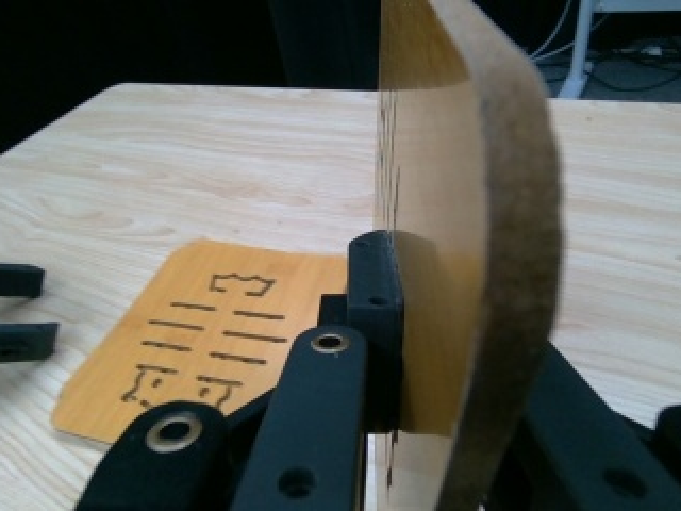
How far would I have to move to get from the point at column 5, row 471 to the point at column 154, row 150 in a straight line? Report lengths in mm. Digits only. 326
What's the depth of the point at column 284, row 94 in this frame? Report lengths in mm. Digits only. 514
The point at column 154, row 124 is how far from the point at column 284, row 94? Report lengths in mm. Digits only. 152
What's the camera depth reading for the point at column 154, row 150? Report lengths in mm. Digits only. 485
How far away does the point at column 609, row 273 sit from the point where this was shot? Report lengths in mm. Digits only. 248
Out of the point at column 154, row 124 and the point at column 5, row 471, which one is the farther away? point at column 154, row 124
Estimate depth: the point at column 303, row 205. Report lengths in mm. Digits only. 357
